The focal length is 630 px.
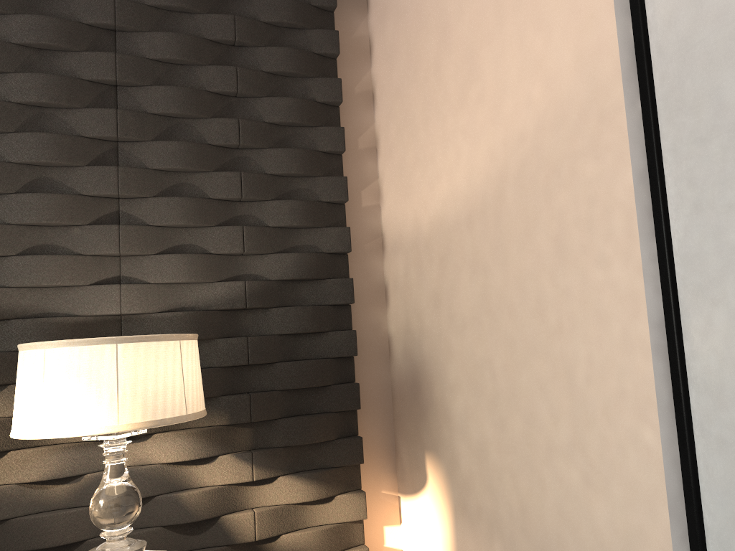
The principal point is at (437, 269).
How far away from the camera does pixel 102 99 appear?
216cm

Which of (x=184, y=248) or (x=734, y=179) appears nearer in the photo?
(x=734, y=179)

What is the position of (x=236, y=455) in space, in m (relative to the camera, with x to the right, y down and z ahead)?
(-0.69, 0.64, 2.17)

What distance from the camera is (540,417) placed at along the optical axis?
1.55 metres

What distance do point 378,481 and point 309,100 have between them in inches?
59.1

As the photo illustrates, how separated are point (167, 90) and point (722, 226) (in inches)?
75.0

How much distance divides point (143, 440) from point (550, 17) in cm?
179

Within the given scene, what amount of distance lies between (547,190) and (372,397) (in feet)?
4.30

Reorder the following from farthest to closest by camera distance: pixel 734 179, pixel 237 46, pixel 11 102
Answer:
pixel 237 46 → pixel 11 102 → pixel 734 179

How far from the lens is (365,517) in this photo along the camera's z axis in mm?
2323

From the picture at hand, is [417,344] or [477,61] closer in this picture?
[477,61]

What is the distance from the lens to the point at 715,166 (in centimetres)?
112

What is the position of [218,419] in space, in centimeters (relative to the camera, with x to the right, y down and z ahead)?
(-75, 52, 217)

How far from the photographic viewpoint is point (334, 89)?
2488 millimetres

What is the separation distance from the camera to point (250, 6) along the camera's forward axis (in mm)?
2417

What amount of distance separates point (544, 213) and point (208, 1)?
5.33 ft

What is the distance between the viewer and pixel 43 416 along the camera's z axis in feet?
4.86

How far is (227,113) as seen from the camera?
2.34m

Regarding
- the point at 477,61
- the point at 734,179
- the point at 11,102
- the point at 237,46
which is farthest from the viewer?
the point at 237,46

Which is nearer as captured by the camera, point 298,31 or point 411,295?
point 411,295

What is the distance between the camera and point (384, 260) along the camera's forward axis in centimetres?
256

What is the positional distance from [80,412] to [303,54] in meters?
1.56

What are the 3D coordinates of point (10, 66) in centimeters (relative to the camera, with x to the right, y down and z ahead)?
(-138, -66, 204)
